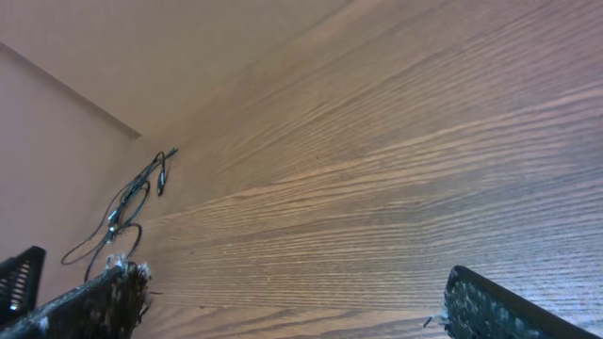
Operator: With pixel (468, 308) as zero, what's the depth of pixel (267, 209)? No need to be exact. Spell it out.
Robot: Thirty-two centimetres
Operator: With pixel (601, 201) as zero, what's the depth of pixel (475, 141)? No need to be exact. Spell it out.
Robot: Seven centimetres
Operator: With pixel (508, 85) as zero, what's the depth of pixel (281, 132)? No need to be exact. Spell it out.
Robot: Twenty centimetres
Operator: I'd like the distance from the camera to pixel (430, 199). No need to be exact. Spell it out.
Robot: Twenty-seven centimetres
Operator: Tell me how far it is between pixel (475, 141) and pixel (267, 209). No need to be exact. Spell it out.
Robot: Twenty-five centimetres
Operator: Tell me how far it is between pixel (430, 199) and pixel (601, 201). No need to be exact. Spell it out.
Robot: Eleven centimetres
